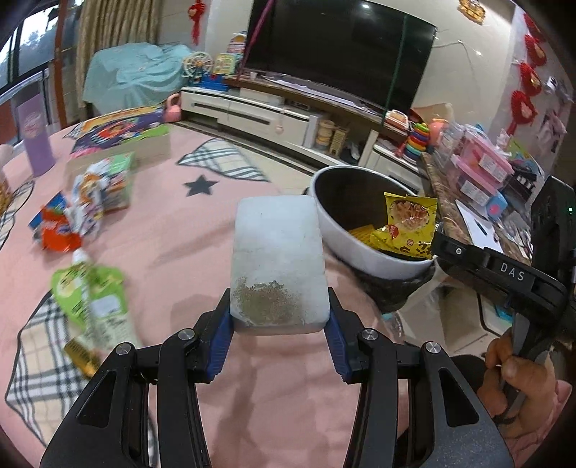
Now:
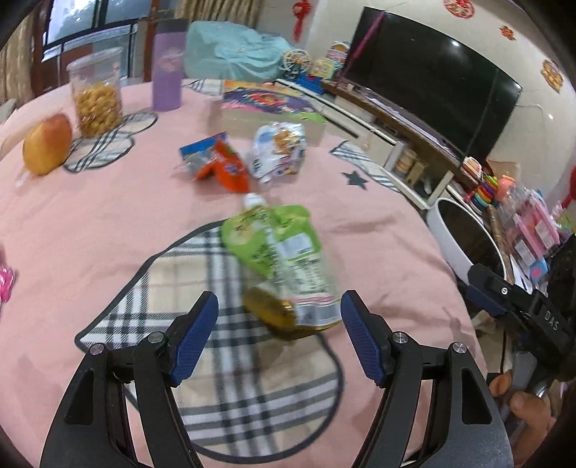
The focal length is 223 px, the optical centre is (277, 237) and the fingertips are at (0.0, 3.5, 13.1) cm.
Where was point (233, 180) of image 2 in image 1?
[66, 240]
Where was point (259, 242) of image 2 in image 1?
[78, 297]
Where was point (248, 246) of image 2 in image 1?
[70, 300]
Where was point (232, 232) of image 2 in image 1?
[59, 284]
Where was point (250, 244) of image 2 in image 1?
[71, 298]
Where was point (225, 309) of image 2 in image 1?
[62, 367]
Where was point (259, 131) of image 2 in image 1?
[74, 183]
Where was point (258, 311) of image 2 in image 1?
[78, 362]
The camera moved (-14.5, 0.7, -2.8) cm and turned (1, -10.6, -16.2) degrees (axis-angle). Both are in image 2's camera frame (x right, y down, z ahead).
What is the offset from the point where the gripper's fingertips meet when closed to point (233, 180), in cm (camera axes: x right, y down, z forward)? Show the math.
In image 1: (66, 240)
Lens distortion: too large to triangulate
Depth: about 22.2 cm
Right of the camera: about -4.5 cm
Down from the camera: about -5.8 cm
From the fingertips = (right, down, depth) - fingertips = (-4.5, -5.8, 22.2) - (0.0, 3.5, 13.1) = (-4.5, -9.3, 9.1) cm
Between the fingers? no
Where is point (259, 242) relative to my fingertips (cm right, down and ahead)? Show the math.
In image 1: (78, 297)
Lens distortion: too large to triangulate
Depth: about 17.3 cm
Right of the camera = (x - centre x) * depth / focal length = (259 - 277) * 17.3 / 223 = -1.4 cm
Down from the camera = (y - centre y) * depth / focal length = (242 - 237) * 17.3 / 223 = 0.4 cm
From the fingertips = (right, down, depth) - fingertips = (-1.4, 0.4, 17.3) - (0.0, 3.5, 13.1) = (-1.4, -3.1, 4.2) cm
Between the fingers? no
